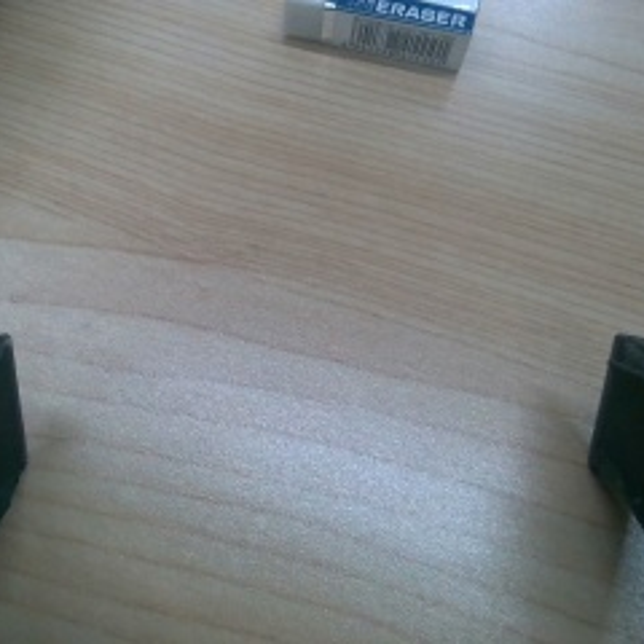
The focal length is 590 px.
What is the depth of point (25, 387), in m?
0.10
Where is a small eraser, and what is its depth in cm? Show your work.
Position in the image: (414, 33)
Edges: (288, 36), (470, 36)
Span in pixels = 470 - 288 = 182 px
Physical span: about 4.2 cm
Distance = focal length * physical span / span in pixels = 590 * 4.2 / 182 = 13.6 cm
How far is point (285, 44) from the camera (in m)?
0.14
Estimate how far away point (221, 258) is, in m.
0.11
